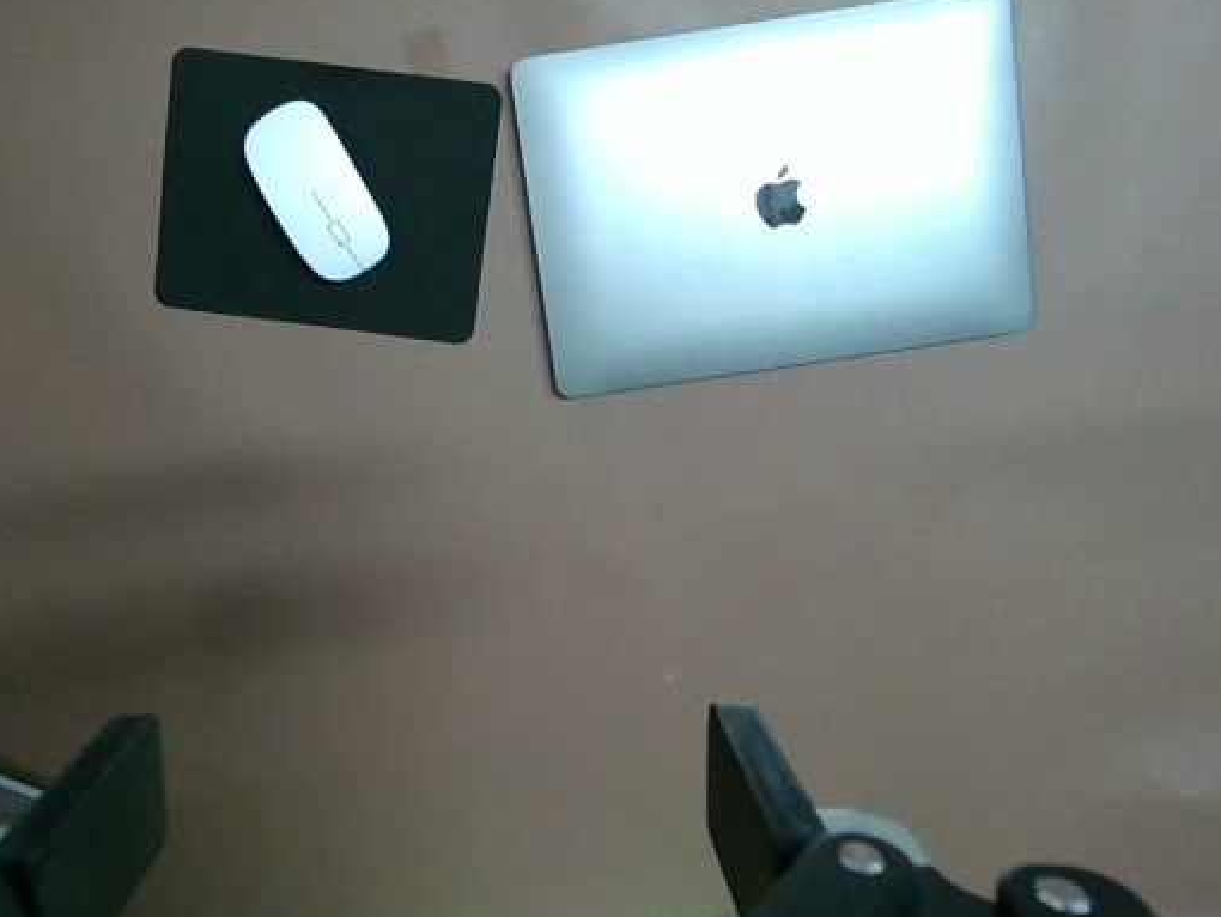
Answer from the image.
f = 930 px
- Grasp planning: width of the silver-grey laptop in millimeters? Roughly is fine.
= 207
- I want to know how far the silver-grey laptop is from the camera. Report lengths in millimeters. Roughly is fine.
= 572
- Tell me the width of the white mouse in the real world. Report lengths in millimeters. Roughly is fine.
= 56
